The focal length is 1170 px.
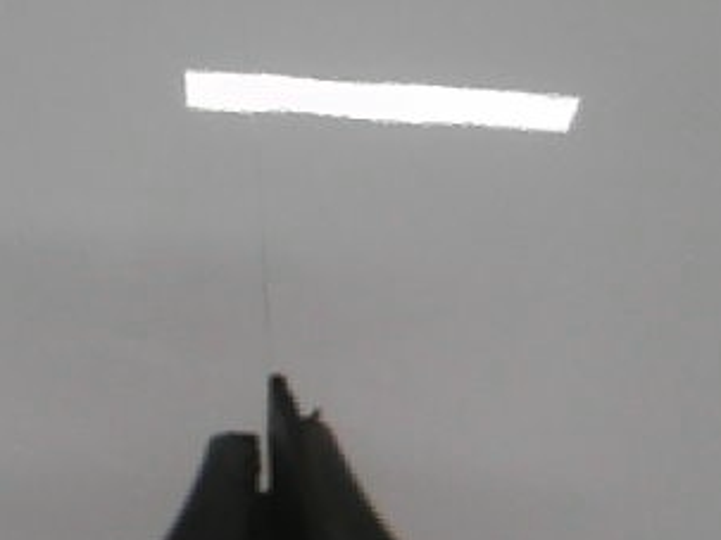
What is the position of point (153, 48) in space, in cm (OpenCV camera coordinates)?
(-5.5, -5.9, 30.4)

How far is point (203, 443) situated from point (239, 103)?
0.299ft

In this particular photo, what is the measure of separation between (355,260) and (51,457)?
0.318 ft

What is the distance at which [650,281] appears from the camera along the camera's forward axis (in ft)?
1.039

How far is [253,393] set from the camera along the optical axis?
31.2 centimetres

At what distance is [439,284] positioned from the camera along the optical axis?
31.3 centimetres

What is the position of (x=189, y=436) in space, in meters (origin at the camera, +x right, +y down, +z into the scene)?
(-0.046, 0.044, 0.313)

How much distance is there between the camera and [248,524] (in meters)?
0.093

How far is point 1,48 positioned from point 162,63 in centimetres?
4.3

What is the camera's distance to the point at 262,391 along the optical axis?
0.312 meters

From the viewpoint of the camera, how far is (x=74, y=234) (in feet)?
1.006

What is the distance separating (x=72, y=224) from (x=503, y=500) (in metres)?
0.135

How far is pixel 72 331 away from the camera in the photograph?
1.012 ft

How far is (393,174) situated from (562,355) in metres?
0.065

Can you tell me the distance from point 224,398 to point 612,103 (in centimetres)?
12.8

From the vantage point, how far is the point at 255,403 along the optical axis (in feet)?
1.025

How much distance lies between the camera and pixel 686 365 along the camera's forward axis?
318mm

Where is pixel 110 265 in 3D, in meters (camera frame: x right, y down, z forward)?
(-0.066, -0.001, 0.308)
